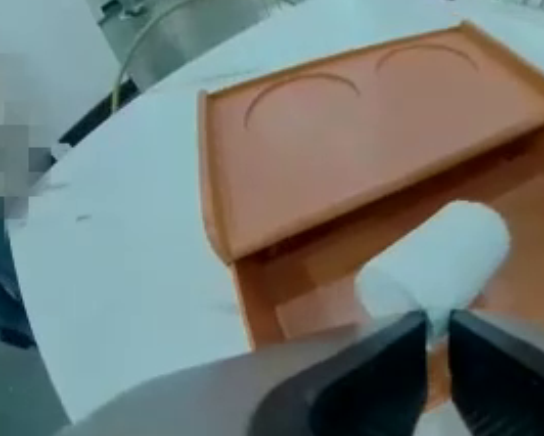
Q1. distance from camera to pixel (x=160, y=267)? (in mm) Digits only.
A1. 263

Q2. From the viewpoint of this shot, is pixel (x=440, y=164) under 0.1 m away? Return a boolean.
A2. false

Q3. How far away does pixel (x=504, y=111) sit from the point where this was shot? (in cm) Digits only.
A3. 14.7

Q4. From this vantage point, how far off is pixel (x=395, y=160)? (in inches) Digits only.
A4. 6.2

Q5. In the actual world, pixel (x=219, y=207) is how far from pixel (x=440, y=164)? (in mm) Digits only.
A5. 123

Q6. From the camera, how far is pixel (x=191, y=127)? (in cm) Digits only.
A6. 34.5

